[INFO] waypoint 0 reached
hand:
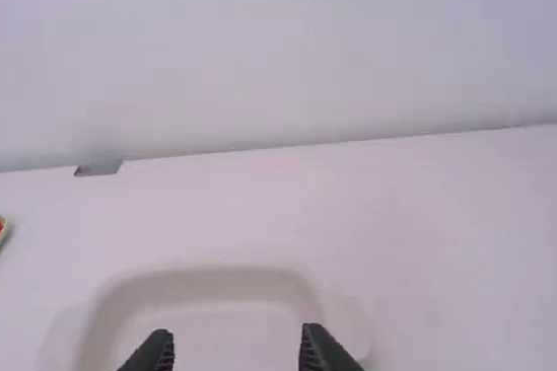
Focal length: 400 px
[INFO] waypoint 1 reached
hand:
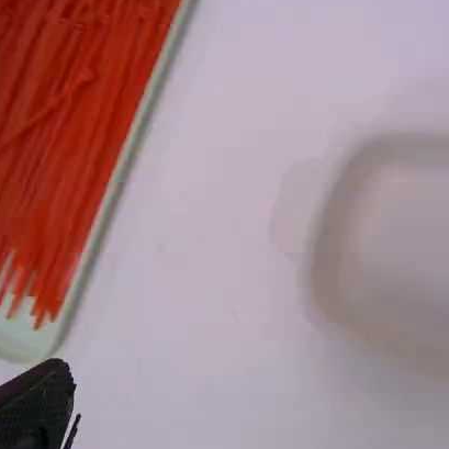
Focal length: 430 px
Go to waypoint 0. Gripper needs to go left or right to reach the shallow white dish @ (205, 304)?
Left!
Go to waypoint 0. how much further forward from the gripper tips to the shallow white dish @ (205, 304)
The shallow white dish @ (205, 304): 21.1 cm.
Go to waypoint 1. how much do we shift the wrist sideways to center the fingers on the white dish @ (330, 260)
Just about 3.5 cm to the right.
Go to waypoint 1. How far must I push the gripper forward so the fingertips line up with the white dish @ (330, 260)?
Roughly 18.0 cm.
